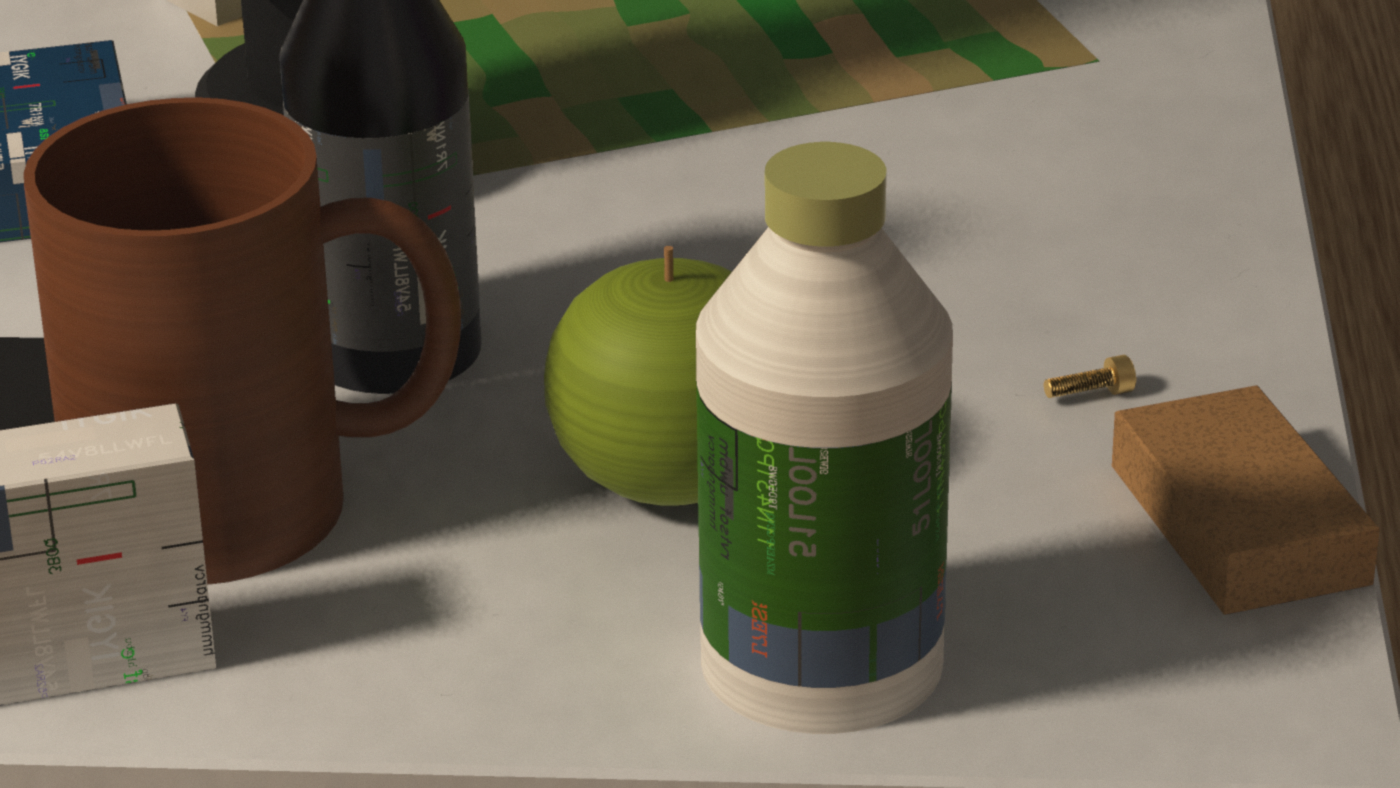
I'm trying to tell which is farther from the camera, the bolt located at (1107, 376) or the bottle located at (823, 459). The bolt
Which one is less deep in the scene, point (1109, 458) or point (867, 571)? Point (867, 571)
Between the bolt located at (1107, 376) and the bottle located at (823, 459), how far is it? 0.202 m
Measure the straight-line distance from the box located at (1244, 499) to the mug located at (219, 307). 0.285 m
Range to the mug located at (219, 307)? 0.935 m
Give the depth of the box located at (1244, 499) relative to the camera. 0.972 m
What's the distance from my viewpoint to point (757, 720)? 0.923 m
